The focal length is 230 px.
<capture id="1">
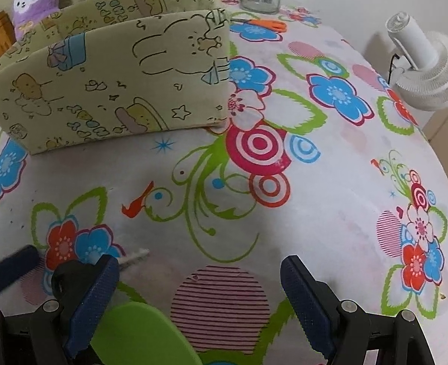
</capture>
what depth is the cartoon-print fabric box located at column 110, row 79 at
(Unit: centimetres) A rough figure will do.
about 12 cm
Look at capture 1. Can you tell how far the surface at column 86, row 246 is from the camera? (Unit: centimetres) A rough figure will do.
about 13 cm
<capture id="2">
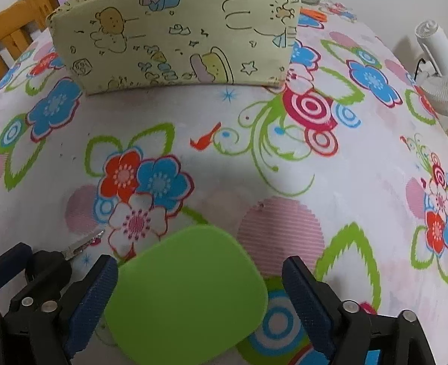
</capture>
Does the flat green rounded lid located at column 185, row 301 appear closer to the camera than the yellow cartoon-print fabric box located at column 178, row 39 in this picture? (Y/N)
Y
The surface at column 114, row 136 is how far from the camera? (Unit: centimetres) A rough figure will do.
about 17 cm
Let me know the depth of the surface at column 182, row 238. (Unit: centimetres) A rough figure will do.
about 13 cm
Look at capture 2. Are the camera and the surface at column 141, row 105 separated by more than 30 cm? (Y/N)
N
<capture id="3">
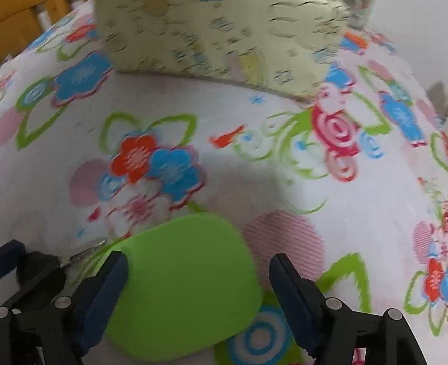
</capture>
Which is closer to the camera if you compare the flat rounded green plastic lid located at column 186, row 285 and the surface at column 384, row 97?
the flat rounded green plastic lid located at column 186, row 285
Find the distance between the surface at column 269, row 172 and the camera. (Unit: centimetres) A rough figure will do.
about 16 cm
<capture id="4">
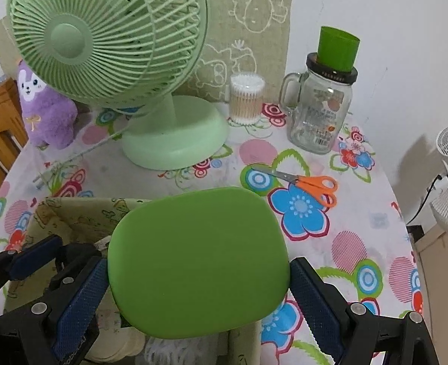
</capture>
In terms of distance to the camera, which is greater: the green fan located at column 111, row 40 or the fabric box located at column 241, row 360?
the green fan
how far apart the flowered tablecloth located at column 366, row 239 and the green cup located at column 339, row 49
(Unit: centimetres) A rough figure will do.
about 24 cm
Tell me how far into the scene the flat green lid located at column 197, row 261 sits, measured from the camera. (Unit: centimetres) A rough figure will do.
about 10 cm
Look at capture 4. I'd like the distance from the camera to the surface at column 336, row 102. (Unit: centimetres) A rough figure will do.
about 27 cm
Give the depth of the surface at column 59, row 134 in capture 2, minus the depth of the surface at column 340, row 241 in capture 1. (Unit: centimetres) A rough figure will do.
3 cm
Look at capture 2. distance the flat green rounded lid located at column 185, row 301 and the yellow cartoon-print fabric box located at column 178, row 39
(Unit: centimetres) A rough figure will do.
about 18 cm
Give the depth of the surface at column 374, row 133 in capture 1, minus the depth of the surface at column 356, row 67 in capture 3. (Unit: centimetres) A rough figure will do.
-5 cm
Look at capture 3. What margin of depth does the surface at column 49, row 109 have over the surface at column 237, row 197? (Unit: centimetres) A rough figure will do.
about 3 cm
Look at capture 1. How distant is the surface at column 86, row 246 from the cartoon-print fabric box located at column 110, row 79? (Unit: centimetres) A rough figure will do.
about 11 cm
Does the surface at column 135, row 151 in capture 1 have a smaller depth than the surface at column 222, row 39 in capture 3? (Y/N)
N
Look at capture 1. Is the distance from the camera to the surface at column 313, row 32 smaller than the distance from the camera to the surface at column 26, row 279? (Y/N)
N
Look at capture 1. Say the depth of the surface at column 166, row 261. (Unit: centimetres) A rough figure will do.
about 13 cm
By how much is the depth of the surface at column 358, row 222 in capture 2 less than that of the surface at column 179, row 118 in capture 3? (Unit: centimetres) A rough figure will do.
3 cm
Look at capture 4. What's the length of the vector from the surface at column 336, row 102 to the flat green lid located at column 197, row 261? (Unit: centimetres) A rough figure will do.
about 27 cm
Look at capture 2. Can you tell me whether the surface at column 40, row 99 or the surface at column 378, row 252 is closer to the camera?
the surface at column 378, row 252
